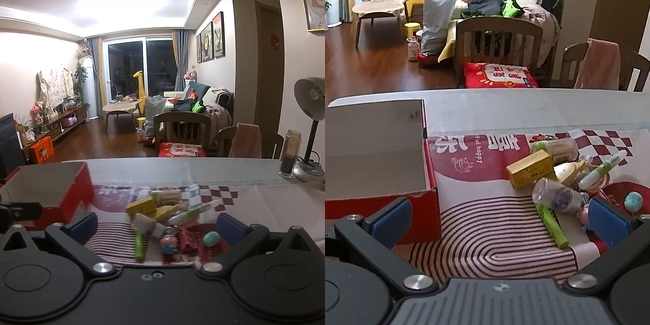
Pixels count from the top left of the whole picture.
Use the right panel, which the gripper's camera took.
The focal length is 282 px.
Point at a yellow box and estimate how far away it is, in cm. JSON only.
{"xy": [529, 170], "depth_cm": 44.3}
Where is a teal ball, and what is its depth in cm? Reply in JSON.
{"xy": [633, 200], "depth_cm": 41.5}
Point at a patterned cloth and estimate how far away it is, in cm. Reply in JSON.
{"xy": [503, 242], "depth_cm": 36.7}
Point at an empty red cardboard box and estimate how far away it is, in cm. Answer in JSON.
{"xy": [346, 160], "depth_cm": 45.9}
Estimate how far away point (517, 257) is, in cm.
34.2
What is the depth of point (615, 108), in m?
0.727
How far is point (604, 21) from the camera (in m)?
2.195
